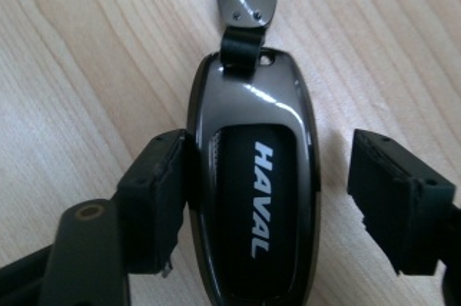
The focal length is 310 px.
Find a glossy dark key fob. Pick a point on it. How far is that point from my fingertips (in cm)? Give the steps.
Where the fingertips would meet: at (267, 152), depth ≈ 11.2 cm
Glossy dark key fob: at (255, 202), depth ≈ 9.7 cm
Ahead = object depth − fingertip depth = 9.7 − 11.2 = -1.5 cm
Right of the fingertips ≈ -0.5 cm
Down from the fingertips ≈ 1.5 cm
Distance = √(ahead² + right² + down²) = √((-1.5)² + (-0.5)² + 1.5²) = 2.2 cm
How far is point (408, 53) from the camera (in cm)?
11.4
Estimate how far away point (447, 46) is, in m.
0.115
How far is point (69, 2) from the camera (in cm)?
11.1
